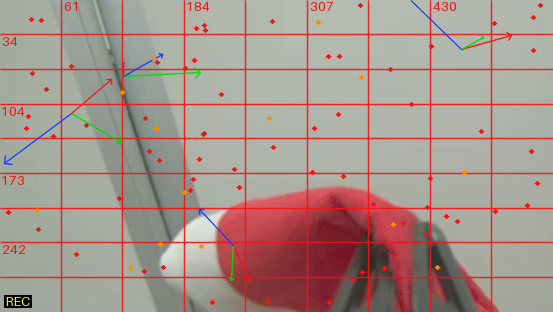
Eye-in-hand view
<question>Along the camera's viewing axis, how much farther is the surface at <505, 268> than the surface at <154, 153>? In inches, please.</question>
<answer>6.6</answer>
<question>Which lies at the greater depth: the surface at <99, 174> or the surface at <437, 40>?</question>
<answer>surface at <437, 40></answer>
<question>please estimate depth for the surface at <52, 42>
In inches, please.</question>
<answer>19.1</answer>
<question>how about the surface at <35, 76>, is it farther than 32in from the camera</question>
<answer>No</answer>
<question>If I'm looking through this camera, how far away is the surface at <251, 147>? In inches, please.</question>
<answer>21.3</answer>
